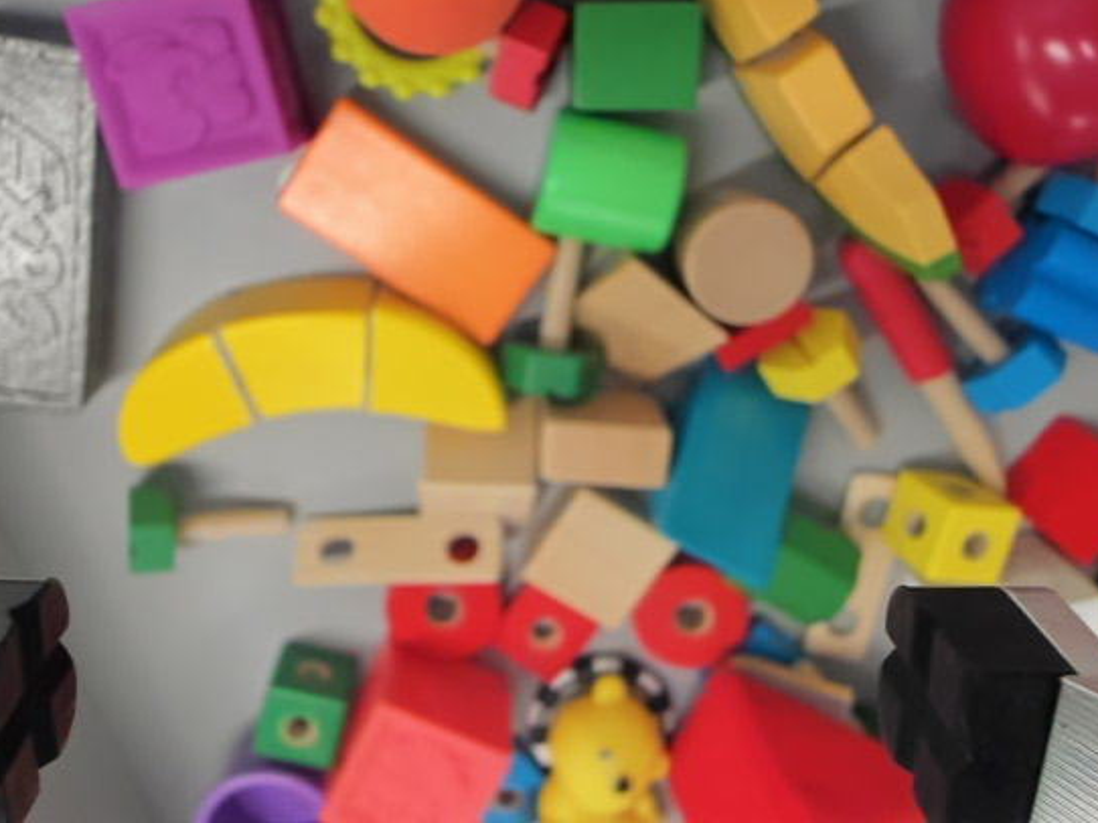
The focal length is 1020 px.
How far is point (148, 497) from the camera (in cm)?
38.4
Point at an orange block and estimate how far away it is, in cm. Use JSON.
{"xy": [442, 244], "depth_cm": 36.2}
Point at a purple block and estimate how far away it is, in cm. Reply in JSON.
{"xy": [191, 67], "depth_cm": 31.5}
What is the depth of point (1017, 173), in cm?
36.0
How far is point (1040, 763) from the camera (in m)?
0.10
